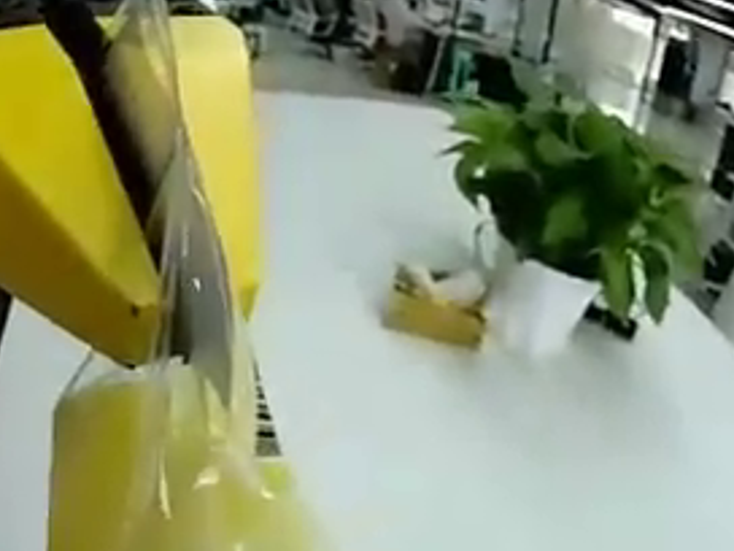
Query: How far does the surface at 519,403 lie from the point of view of this shot, in cm? Reply in plain English.
Result: Estimated at 65.3 cm.
Query: How far is the surface at 438,241 from me, looking through this camera, in cm? Reply in plain English.
Result: Roughly 98.0 cm from the viewpoint.
Query: Given the surface at 527,438 and the surface at 624,33, return the one farther from the camera. Reply in plain English.
Result: The surface at 624,33.
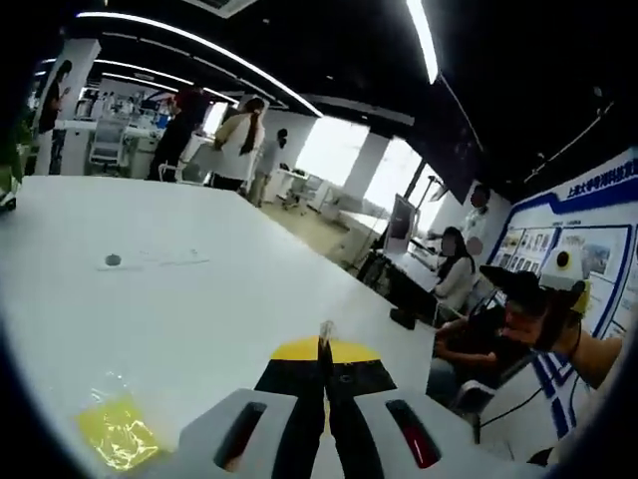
Query: How far does the surface at 226,79 lie from the point of view of this shot, in cm? Reply in plain English.
Result: Estimated at 421.3 cm.
Query: How far is the surface at 238,373 from me, looking through this camera, in cm? Reply in plain English.
Result: Roughly 24.1 cm from the viewpoint.
Query: Given the surface at 316,185 and the surface at 356,360, return the one farther from the camera. Reply in plain English.
Result: The surface at 316,185.
